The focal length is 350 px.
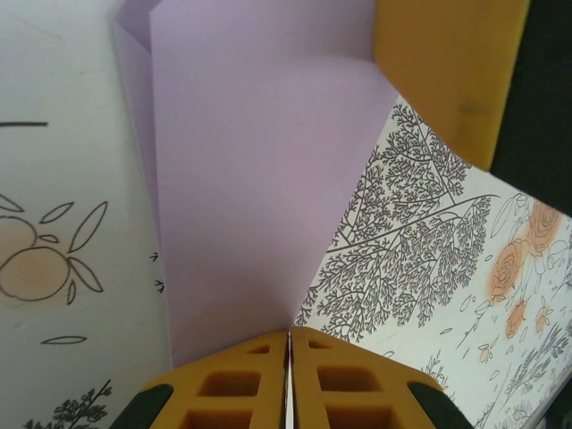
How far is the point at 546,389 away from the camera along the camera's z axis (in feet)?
0.785

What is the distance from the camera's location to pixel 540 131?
0.044m

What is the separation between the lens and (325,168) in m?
0.085

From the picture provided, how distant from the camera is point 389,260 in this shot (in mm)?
112

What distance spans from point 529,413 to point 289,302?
0.789ft

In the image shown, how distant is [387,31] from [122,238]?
64mm

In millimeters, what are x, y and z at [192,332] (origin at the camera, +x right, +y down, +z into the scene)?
(-20, 26, 77)

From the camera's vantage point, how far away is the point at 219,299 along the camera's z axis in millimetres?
77

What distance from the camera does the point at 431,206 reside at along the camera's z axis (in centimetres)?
11.9

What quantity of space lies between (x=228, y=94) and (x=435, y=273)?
0.102m

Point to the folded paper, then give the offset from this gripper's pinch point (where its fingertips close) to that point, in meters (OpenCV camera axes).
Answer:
(250, 197), offset (-0.009, -0.039, -0.018)

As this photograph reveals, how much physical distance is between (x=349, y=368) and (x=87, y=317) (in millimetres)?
52

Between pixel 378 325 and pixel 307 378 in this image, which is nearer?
pixel 307 378

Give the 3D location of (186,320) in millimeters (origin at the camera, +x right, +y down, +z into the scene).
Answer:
(-21, 23, 76)

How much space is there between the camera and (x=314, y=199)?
0.283 ft

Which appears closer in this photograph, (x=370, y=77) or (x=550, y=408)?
(x=370, y=77)

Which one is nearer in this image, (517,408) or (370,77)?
(370,77)

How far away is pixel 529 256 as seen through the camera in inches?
6.87
